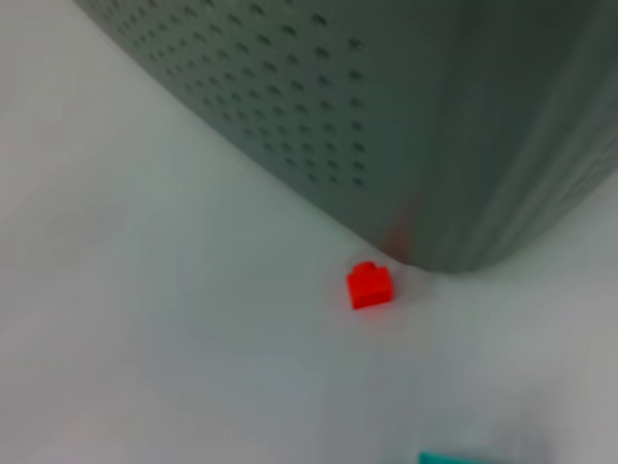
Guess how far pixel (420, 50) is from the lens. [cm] Pixel (420, 50) sits 11 centimetres from the camera.
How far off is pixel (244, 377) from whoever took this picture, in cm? Pixel (244, 377) appears at a camera distance of 23 centimetres.
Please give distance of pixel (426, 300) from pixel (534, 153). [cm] Pixel (426, 300) and pixel (534, 153) sit about 11 centimetres from each other.
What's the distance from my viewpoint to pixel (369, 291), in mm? Pixel (369, 291) appears at a camera distance of 219 millimetres.
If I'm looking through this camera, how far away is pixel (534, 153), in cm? In camera coordinates, pixel (534, 153) has a depth of 13 centimetres.
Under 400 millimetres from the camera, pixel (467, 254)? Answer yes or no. Yes.
